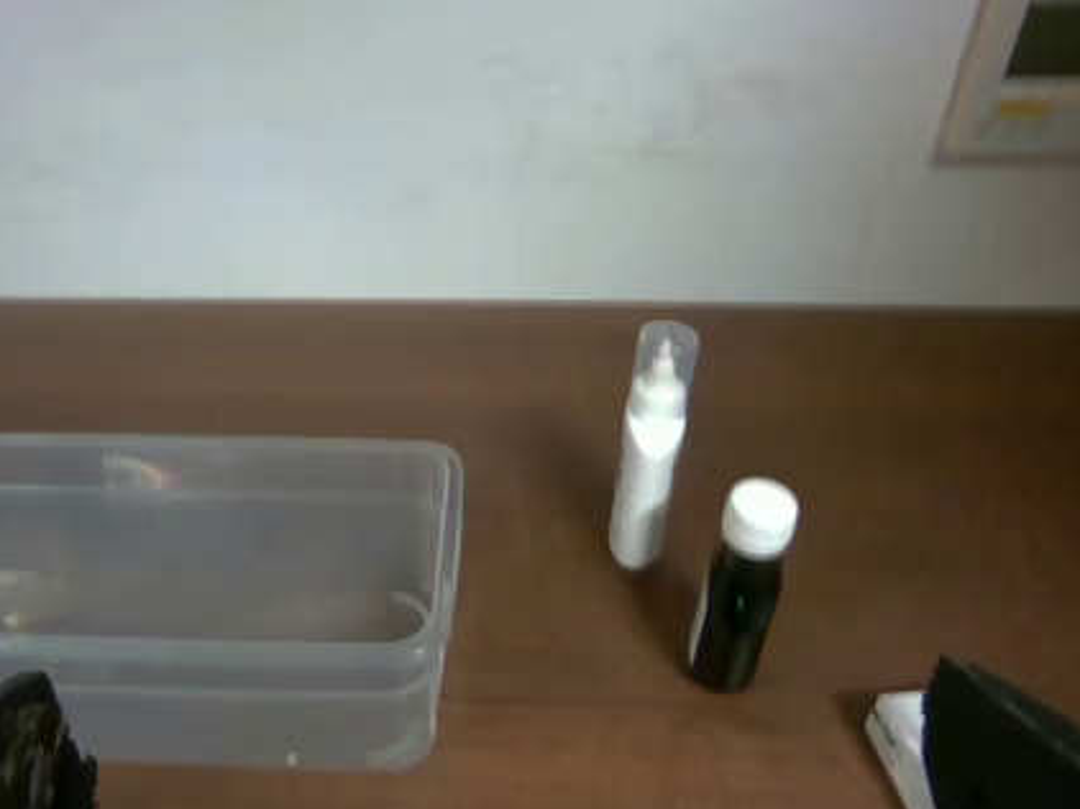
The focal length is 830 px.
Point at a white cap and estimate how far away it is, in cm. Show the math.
Location: (761, 505)
Edges: (750, 557), (769, 480)
Size in pixels = √((769 - 750)² + (557 - 480)²) = 79 px
Real size ≈ 3.6 cm
Distance = focal length · real size / size in pixels = 830 · 3.6 / 79 = 37.8 cm
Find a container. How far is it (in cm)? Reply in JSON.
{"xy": [203, 572], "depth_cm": 48.3}
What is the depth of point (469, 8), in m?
0.610
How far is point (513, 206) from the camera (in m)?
0.697
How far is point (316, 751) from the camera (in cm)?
37.8
